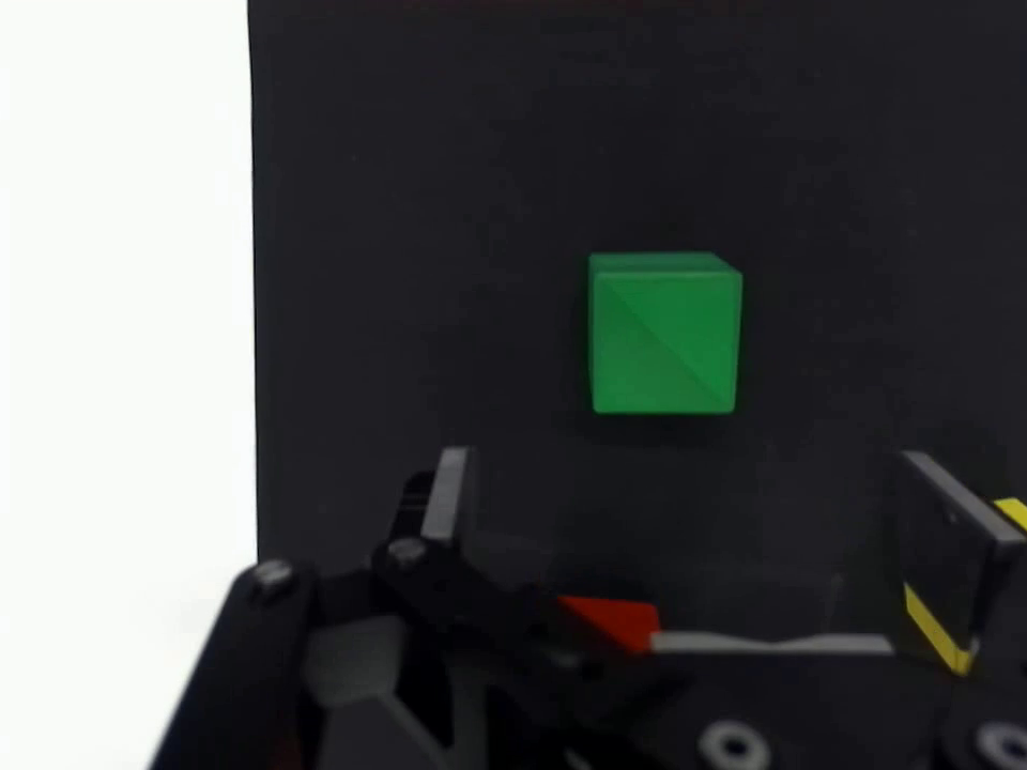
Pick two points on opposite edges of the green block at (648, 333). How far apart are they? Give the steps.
Actual size ~ 4.9 cm
Endpoints: (589, 333), (738, 333)
Apparent size = 738 - 589 = 149 px
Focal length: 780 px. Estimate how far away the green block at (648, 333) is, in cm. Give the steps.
Distance = focal length * actual size / apparent size = 780 * 4.9 / 149 = 25.7 cm
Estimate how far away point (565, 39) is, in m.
0.286
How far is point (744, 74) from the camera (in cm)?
28.8
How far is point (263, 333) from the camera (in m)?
0.326
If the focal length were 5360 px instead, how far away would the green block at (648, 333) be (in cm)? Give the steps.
Distance = focal length * actual size / apparent size = 5360 * 4.9 / 149 = 176.3 cm
